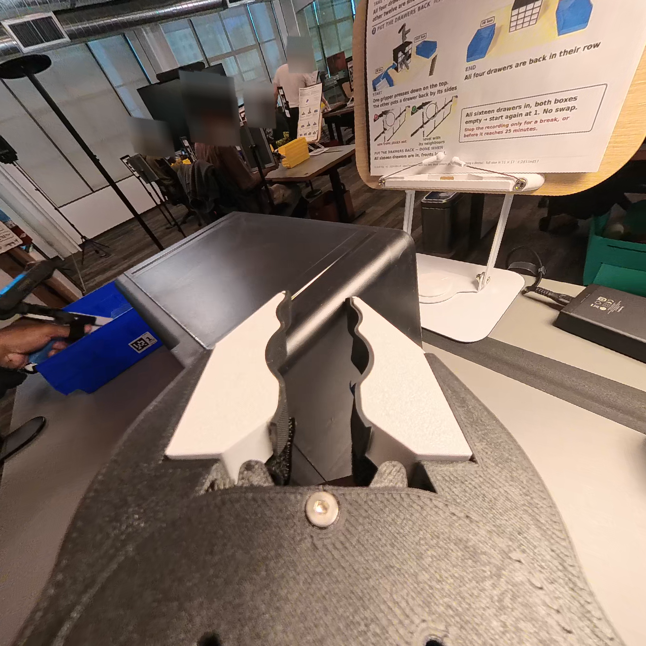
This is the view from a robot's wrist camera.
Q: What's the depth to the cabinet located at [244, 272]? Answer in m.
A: 0.208 metres
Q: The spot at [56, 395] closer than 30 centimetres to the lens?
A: No
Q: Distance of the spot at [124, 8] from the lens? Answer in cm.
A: 463.6 centimetres
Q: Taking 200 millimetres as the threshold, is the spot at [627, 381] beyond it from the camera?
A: Yes
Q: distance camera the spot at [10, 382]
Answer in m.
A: 0.467 metres
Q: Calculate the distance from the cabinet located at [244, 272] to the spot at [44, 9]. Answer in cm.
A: 610.1 centimetres
